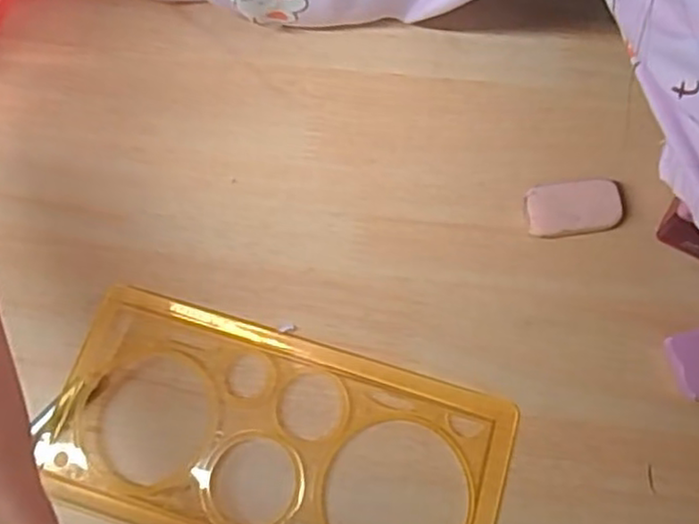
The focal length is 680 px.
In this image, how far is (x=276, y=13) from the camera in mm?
346

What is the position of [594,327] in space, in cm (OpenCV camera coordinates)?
(11.8, 3.1, 32.1)

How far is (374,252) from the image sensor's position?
34.4 centimetres

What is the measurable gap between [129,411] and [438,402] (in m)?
0.147

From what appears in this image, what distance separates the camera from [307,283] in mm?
342

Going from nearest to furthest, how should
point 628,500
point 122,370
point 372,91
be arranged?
point 628,500 < point 122,370 < point 372,91

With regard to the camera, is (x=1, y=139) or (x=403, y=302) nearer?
(x=403, y=302)

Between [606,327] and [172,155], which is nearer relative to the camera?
[606,327]

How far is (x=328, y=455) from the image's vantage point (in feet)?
1.034

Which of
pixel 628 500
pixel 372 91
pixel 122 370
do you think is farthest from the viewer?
pixel 372 91

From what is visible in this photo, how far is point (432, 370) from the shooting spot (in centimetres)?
32.3

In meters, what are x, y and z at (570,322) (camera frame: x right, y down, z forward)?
(0.106, 0.029, 0.324)

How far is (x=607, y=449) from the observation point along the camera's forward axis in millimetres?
307

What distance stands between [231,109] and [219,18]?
64mm

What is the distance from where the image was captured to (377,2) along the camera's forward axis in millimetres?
314

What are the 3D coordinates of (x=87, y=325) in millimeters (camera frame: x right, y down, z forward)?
(-128, 31, 342)

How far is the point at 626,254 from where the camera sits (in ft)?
1.082

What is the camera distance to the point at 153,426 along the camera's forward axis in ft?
1.073

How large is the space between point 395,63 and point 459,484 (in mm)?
225

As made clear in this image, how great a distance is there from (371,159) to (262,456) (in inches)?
6.24

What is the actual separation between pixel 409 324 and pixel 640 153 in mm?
150

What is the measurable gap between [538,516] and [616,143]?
0.621ft

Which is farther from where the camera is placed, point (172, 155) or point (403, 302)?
point (172, 155)
